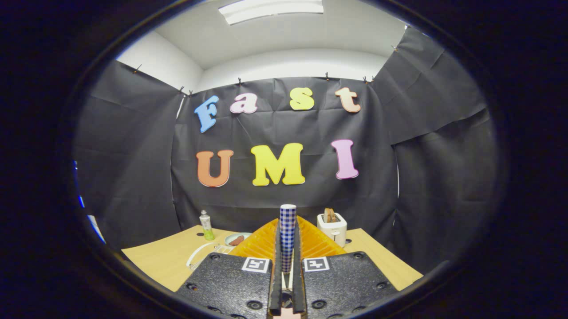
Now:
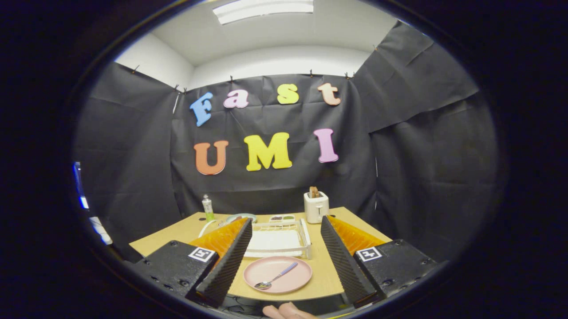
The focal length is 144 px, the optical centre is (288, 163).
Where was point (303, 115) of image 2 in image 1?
[319, 123]
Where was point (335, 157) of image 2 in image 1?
[355, 173]
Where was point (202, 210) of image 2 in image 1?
[201, 225]
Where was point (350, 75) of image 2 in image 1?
[369, 79]
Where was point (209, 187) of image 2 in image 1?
[210, 200]
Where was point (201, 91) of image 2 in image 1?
[207, 94]
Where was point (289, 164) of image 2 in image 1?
[302, 179]
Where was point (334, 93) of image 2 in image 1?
[353, 98]
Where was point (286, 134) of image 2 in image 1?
[300, 145]
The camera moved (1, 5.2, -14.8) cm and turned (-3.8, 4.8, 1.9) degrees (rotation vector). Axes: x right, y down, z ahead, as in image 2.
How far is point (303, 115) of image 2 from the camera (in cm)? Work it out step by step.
Same point in image 1: (319, 123)
Lens distortion: too large to triangulate
Depth by eye ≈ 112.9 cm
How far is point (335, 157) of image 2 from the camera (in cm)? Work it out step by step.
Same point in image 1: (355, 173)
Lens distortion: too large to triangulate
Depth by eye ≈ 111.3 cm
